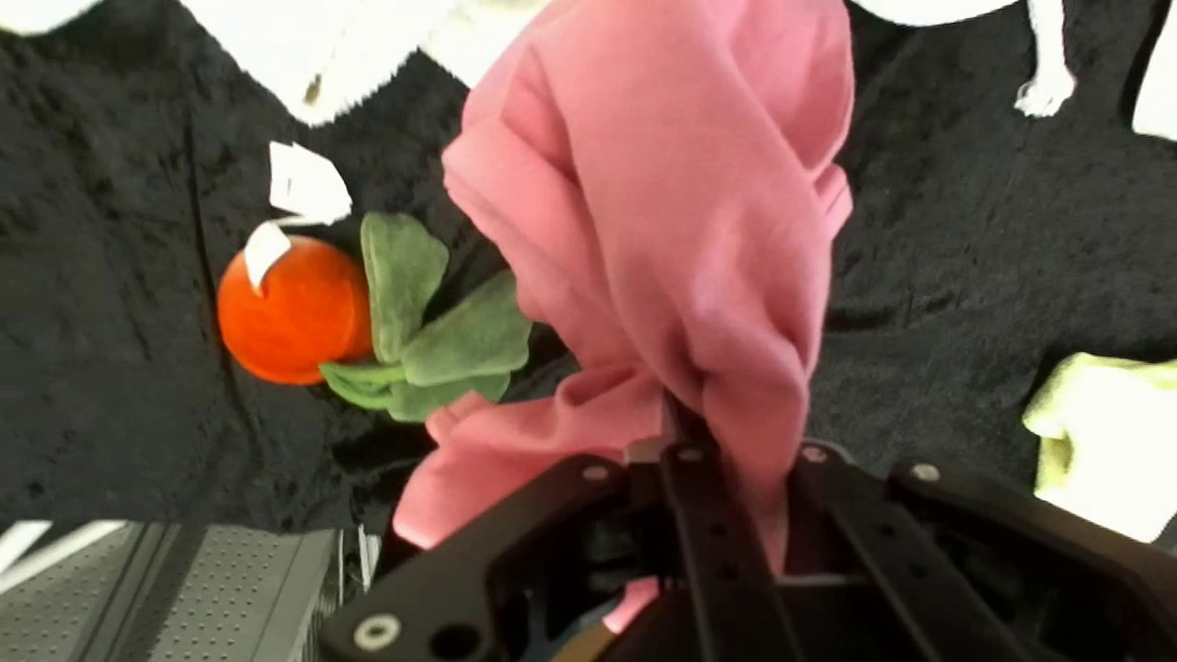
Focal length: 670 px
If the image were mistakenly rotated 180 degrees, which side of centre would the red plush ball land on, right or left?
Right
Suppose a toy car drives from the red plush ball straight to the photo's left side. Does it have to cross the middle of the photo?
No
